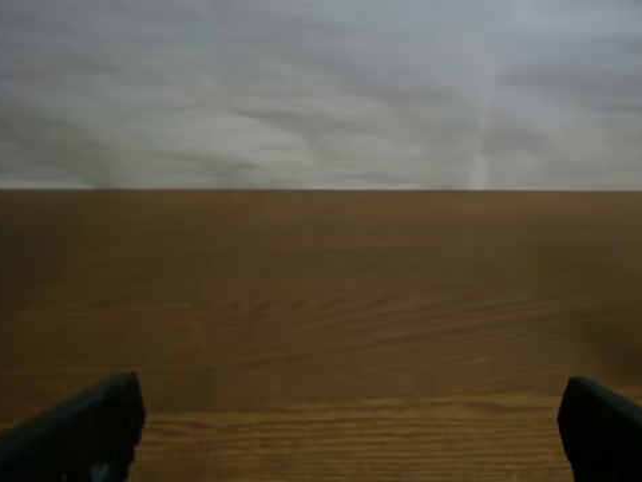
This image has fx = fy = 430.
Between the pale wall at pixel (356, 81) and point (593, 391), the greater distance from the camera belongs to the pale wall at pixel (356, 81).
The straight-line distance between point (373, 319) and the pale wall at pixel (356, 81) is 34 cm.
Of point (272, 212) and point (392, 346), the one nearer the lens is point (392, 346).
